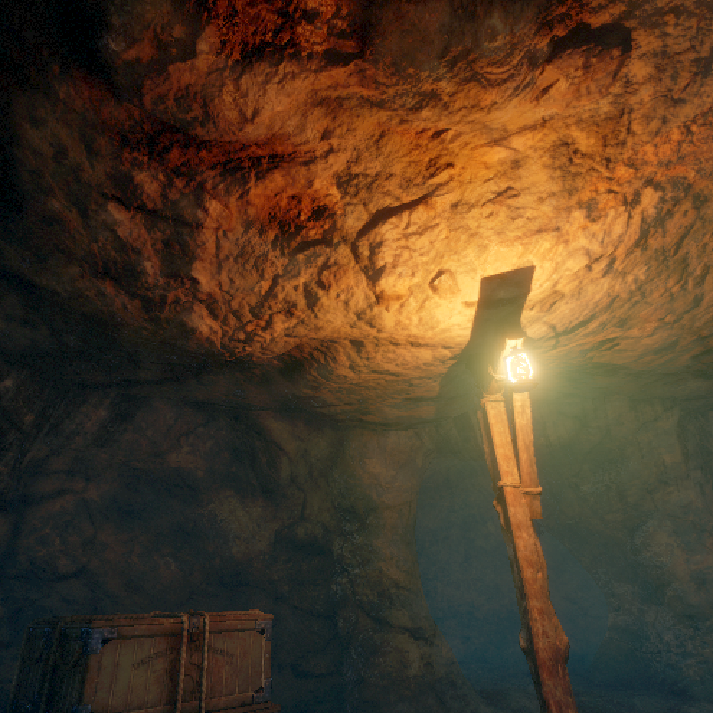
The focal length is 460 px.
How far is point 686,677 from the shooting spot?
8.66 meters

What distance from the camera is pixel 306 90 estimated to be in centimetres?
312

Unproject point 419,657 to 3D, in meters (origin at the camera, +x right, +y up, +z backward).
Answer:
(1.04, -5.06, -7.65)

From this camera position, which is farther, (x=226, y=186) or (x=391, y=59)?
(x=226, y=186)

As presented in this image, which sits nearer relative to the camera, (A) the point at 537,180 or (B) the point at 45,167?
(B) the point at 45,167

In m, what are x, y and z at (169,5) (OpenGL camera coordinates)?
(-1.02, 1.90, -2.50)

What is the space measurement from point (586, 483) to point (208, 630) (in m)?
9.03

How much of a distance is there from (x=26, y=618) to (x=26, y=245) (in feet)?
21.2

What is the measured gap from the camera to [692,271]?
557 cm

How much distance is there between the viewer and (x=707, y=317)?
19.8 ft

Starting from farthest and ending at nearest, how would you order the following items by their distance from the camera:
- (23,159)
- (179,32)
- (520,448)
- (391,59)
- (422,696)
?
(422,696) > (520,448) > (23,159) > (391,59) > (179,32)

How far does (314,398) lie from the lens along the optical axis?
291 inches

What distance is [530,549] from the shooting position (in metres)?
4.89

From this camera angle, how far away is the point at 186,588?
7841 mm

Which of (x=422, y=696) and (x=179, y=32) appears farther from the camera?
(x=422, y=696)

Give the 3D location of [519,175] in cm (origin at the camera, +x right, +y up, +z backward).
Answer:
(138, 155, -414)

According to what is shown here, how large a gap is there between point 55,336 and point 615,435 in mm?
10208

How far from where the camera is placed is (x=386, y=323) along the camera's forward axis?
5.18 metres

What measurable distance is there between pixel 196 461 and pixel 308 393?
3.07m

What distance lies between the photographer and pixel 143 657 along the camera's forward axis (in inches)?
163

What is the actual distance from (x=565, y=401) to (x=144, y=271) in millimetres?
8007

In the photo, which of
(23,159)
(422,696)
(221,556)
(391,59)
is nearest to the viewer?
(391,59)

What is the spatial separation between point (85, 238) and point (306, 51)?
101 inches
